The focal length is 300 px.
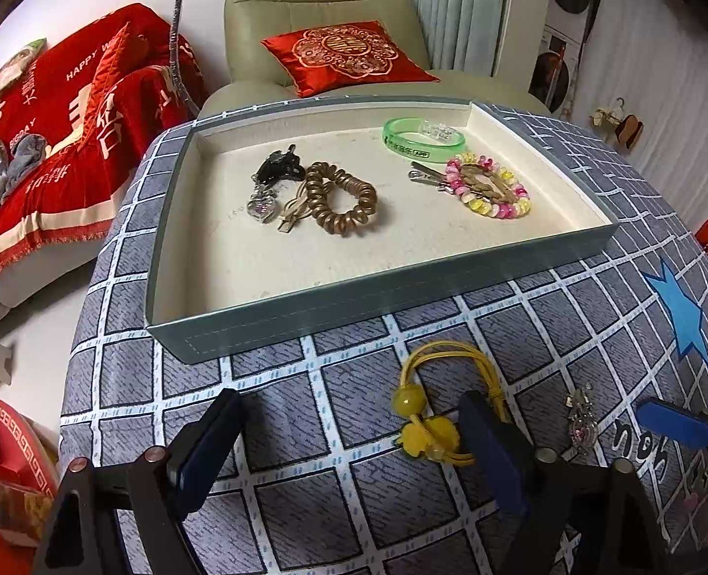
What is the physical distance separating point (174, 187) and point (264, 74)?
907 millimetres

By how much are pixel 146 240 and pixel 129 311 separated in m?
0.060

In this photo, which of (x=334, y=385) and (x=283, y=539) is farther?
(x=334, y=385)

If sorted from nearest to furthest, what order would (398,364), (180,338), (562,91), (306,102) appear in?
1. (180,338)
2. (398,364)
3. (306,102)
4. (562,91)

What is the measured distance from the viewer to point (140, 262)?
6.31 inches

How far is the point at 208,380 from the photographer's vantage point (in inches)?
4.67

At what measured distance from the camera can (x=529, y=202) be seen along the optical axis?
19.4 cm

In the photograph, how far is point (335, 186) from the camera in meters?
0.196

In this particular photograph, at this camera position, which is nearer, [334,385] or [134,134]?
[334,385]

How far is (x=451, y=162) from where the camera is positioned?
0.195m

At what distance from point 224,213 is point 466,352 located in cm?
16.6

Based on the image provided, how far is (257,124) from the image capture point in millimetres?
233

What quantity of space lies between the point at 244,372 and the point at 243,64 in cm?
107.7

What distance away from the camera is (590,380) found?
0.390ft

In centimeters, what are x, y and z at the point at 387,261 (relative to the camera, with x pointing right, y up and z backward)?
(1.8, 1.4, -15.8)

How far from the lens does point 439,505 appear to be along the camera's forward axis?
0.089 meters

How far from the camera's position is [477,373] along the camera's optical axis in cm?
12.4

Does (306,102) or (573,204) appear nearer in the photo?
(573,204)

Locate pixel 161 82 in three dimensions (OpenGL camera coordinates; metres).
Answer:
(-0.454, 0.503, -0.486)

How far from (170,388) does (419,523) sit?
122 millimetres

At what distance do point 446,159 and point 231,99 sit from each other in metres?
0.558

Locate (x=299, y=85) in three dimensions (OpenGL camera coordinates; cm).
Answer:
(-14.4, 55.4, -68.2)

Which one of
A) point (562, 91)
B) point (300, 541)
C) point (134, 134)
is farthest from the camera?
point (562, 91)
